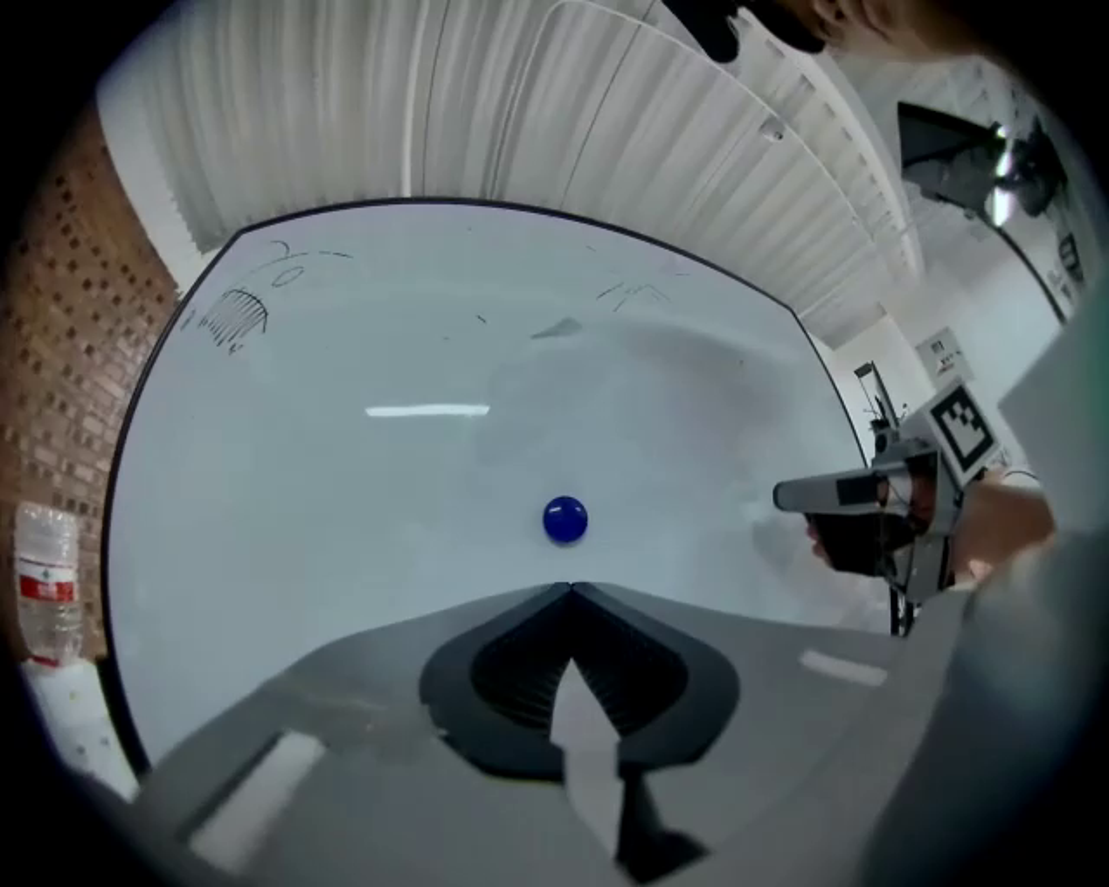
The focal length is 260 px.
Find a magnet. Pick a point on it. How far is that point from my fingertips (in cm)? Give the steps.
Where the fingertips would meet: pixel (575, 565), depth ≈ 11.0 cm
Magnet: pixel (565, 518), depth ≈ 16.0 cm
Forward = object depth − fingertip depth = 16.0 − 11.0 = 5.0 cm
Right of the fingertips ≈ -0.3 cm
Down from the fingertips ≈ -0.8 cm
Total distance = √(forward² + right² + down²) = √(5.0² + (-0.3)² + (-0.8)²) = 5.1 cm
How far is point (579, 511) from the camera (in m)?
0.163
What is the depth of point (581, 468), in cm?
18.3
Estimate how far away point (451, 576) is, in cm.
13.7
